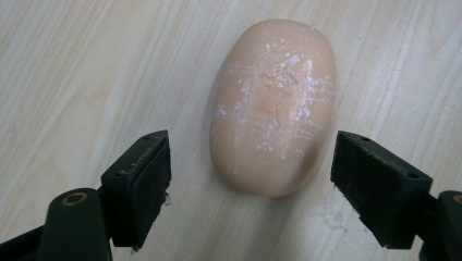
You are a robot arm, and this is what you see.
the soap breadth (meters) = 0.056
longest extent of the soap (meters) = 0.089
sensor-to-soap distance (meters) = 0.110
